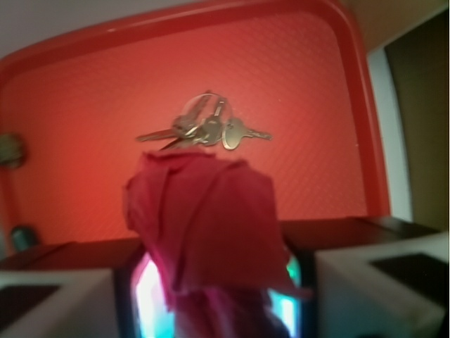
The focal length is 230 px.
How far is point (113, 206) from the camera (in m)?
0.244
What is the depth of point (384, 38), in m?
0.191
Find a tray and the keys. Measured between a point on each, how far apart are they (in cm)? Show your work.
Tray: pixel (84, 84), depth ≈ 23.4 cm
Keys: pixel (207, 130), depth ≈ 23.8 cm
Difference in the image plane ≈ 13.7 cm
Depth difference = 23.8 - 23.4 = 0.4 cm
Distance = √(difference in the image plane² + depth difference²) = √(13.7² + 0.4²) = 13.7 cm
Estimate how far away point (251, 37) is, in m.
0.234
